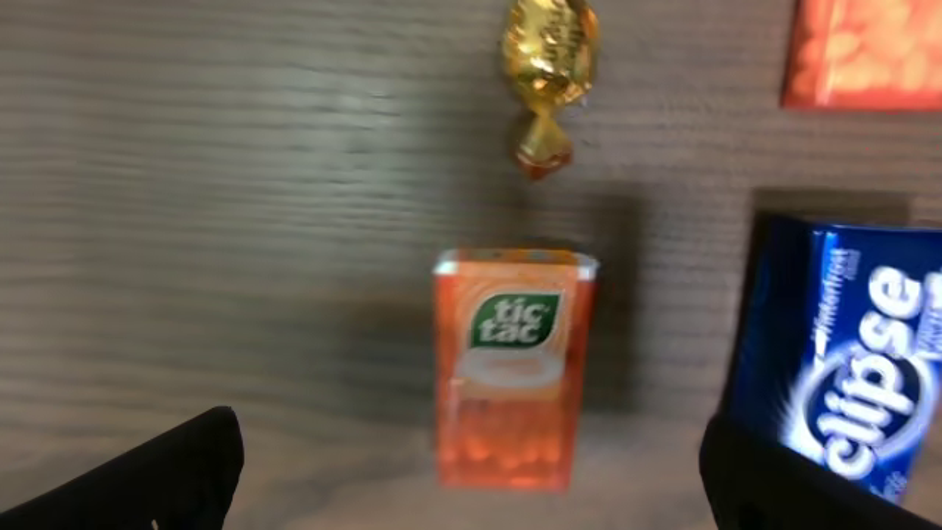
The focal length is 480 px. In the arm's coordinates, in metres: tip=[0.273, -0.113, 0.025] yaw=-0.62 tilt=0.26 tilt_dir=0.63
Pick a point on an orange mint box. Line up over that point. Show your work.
Orange mint box: at (512, 367)
Where the gripper would land: (460, 399)
Offset right in the image: about 0.012 m
Offset up in the image: about 0.009 m
Image right, in the arm's axes = (cos(yaw), sin(yaw)) = (cos(-0.62), sin(-0.62)) = (0.814, -0.581)
Image up, in the arm's axes = (-sin(yaw), cos(yaw)) = (0.581, 0.814)
Move = offset right * image right + offset up * image up = 0.012 * (0.814, -0.581) + 0.009 * (0.581, 0.814) = (0.015, 0.000) m
New position = tip + move = (0.273, -0.113) + (0.015, 0.000) = (0.288, -0.113) m
Distance to move = sqrt(0.015^2 + 0.000^2) = 0.015 m
Lined up already (within 0.02 m)? 0.015 < 0.02, so yes
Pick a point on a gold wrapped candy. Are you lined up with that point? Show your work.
Gold wrapped candy: at (548, 74)
Where the gripper would land: (460, 399)
Offset right in the image: about 0.020 m
Offset up in the image: about 0.074 m
Image right, in the arm's axes = (cos(yaw), sin(yaw)) = (cos(-0.62), sin(-0.62)) = (0.814, -0.581)
Image up, in the arm's axes = (-sin(yaw), cos(yaw)) = (0.581, 0.814)
Move = offset right * image right + offset up * image up = 0.020 * (0.814, -0.581) + 0.074 * (0.581, 0.814) = (0.059, 0.049) m
New position = tip + move = (0.273, -0.113) + (0.059, 0.049) = (0.332, -0.064) m
Distance to move = sqrt(0.059^2 + 0.049^2) = 0.077 m
Lined up (within 0.02 m)? 0.077 >= 0.02, so no
